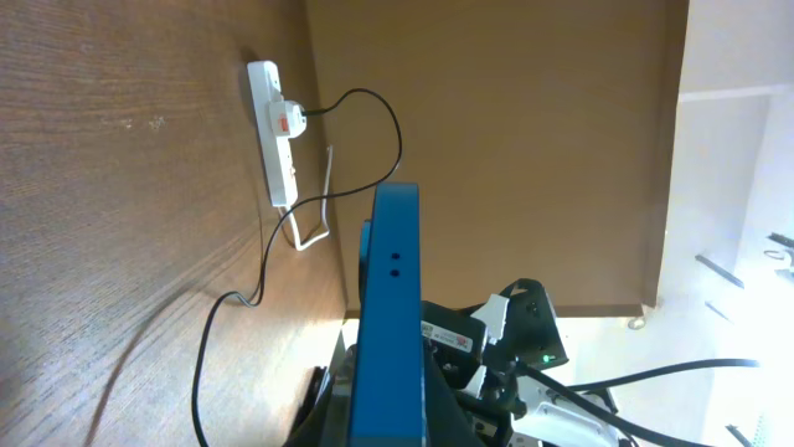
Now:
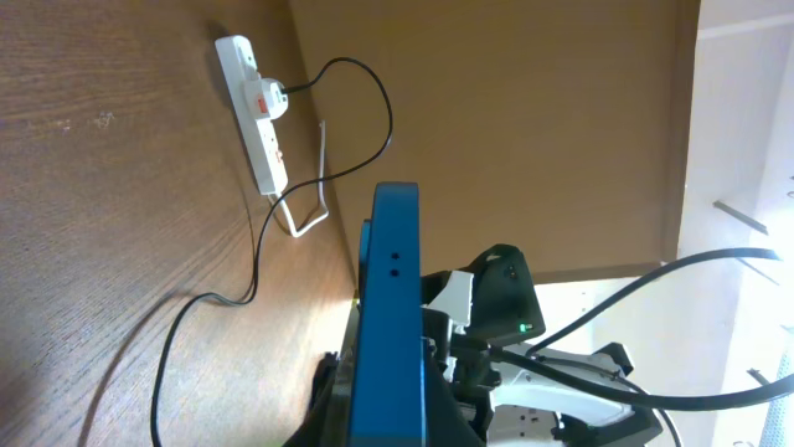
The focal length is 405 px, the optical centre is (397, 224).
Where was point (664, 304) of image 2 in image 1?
[645, 353]
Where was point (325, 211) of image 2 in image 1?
[326, 230]
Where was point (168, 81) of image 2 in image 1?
[207, 95]
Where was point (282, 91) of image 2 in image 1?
[302, 113]
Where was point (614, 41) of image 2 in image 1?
[605, 96]
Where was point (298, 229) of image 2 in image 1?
[301, 242]
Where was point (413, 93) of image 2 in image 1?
[418, 127]
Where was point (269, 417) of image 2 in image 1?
[261, 418]
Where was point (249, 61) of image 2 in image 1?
[275, 84]
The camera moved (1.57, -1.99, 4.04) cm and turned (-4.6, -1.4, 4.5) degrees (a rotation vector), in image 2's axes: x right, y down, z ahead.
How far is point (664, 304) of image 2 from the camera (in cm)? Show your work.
Same point in image 1: (645, 353)
Lens distortion: small
Corrected for the turn = (645, 353) rotated by (4.6, 1.4, -4.5) degrees = (662, 300)
Parallax in y = 300 - 304 = -4 px, too small to triangulate
Estimated depth: about 256.7 cm
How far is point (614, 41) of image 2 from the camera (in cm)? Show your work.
Same point in image 1: (605, 96)
Lens distortion: small
Corrected for the turn = (605, 96) rotated by (4.6, 1.4, -4.5) degrees = (612, 40)
Parallax in x = 612 - 614 = -2 px, too small to triangulate
Estimated depth: about 78.2 cm
